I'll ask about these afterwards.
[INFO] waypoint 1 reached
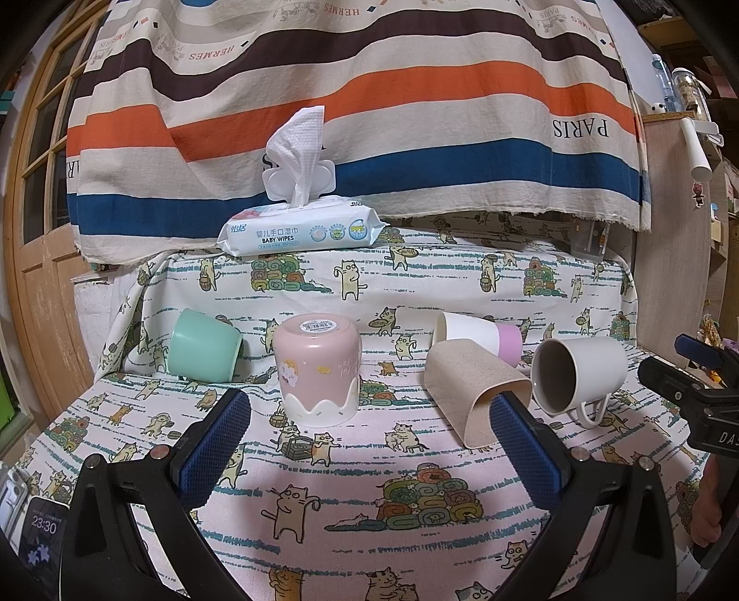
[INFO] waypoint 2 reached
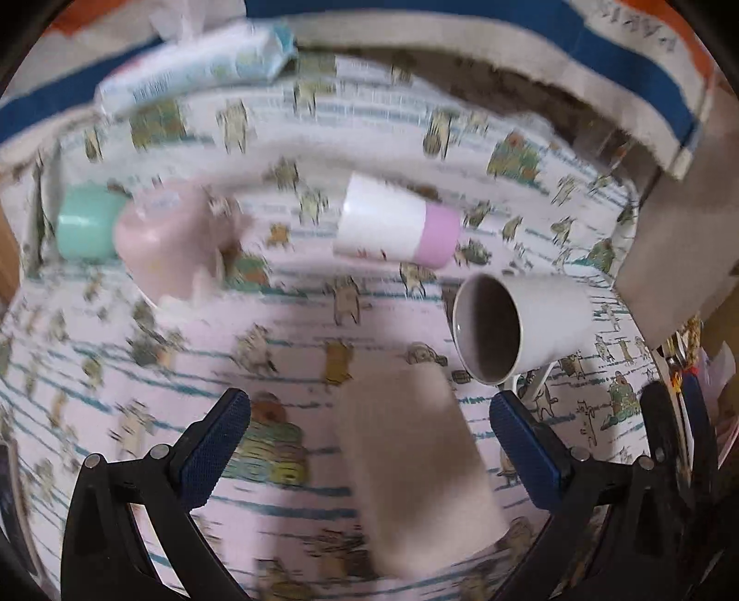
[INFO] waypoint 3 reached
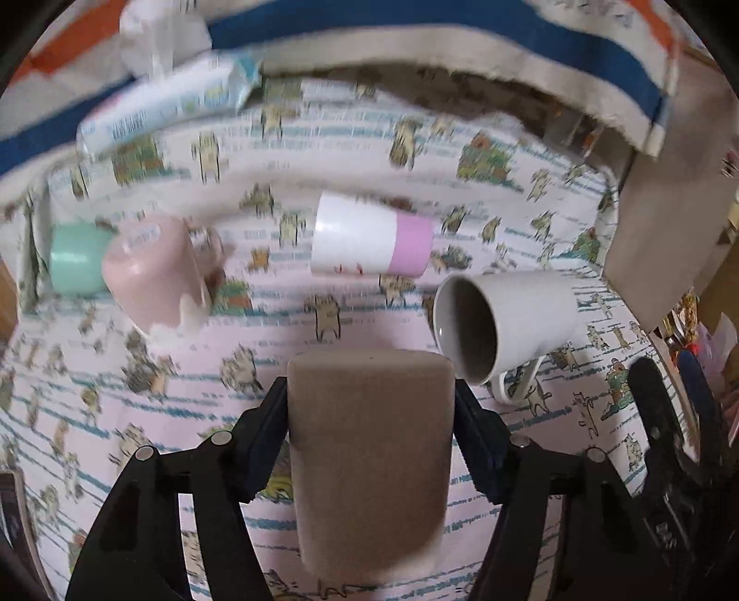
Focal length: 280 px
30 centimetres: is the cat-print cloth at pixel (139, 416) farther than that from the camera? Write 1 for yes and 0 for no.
0
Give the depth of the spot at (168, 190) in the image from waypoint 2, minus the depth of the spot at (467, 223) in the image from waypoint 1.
-36.0 centimetres
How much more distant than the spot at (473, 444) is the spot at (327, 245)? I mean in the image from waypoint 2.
16.4 centimetres
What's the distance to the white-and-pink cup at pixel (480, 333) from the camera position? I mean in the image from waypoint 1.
32.3 centimetres
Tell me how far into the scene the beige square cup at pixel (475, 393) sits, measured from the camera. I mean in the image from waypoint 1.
20.5 centimetres
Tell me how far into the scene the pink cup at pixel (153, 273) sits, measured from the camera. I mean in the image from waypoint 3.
15.6 centimetres
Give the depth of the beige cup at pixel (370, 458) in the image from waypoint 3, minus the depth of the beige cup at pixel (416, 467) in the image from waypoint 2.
-2.4 centimetres
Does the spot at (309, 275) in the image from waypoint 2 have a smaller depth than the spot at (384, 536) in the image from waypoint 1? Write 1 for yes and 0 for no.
0
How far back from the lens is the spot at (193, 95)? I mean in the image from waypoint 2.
17.1 centimetres
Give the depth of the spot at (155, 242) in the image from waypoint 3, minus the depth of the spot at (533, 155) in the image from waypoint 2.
-9.3 centimetres
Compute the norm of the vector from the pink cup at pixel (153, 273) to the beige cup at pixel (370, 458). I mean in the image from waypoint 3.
18.3 centimetres
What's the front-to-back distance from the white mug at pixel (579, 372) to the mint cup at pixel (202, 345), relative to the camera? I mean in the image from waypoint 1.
9.3 centimetres
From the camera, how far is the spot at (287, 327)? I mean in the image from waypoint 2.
22.0 centimetres
